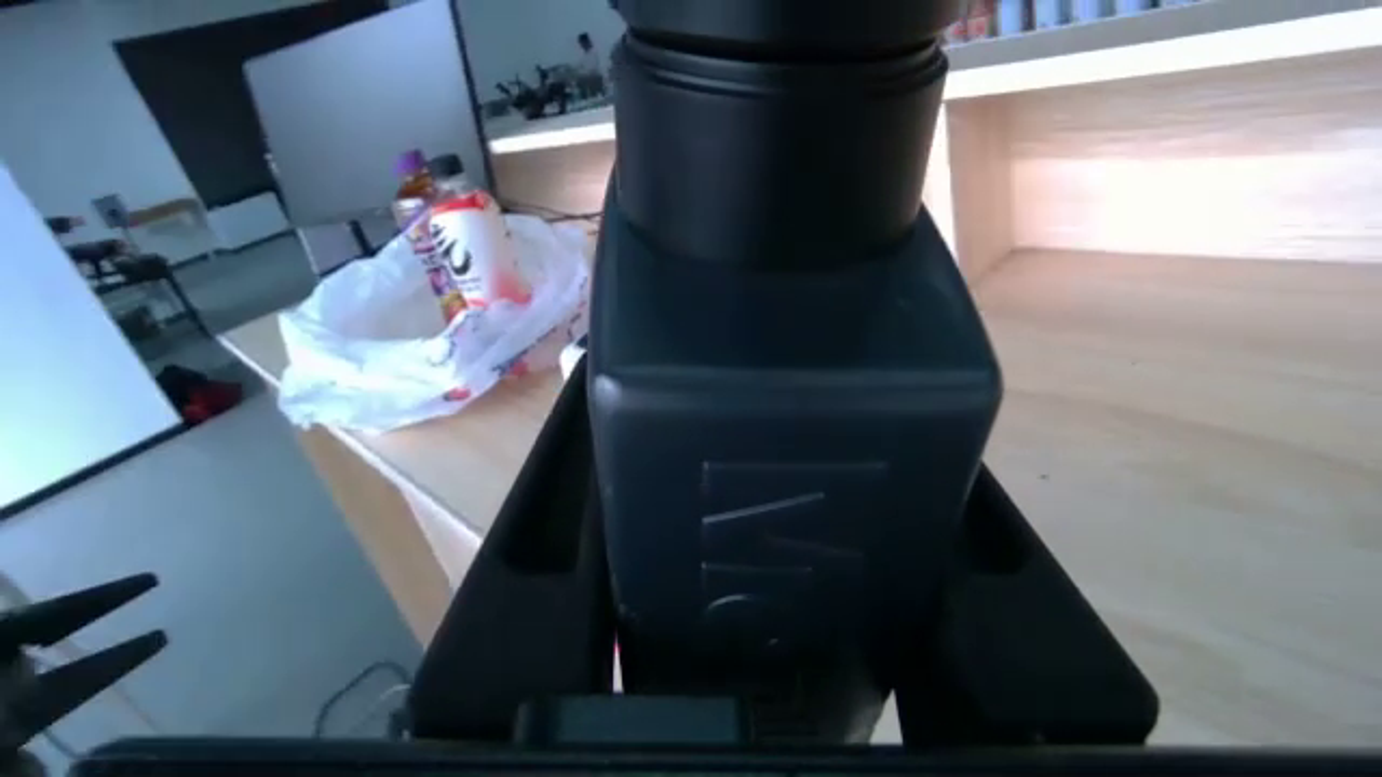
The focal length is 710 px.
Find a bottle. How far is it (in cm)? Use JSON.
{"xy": [467, 229], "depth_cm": 60.4}
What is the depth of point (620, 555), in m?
0.07
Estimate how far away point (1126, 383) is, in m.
0.41
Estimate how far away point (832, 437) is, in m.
0.06
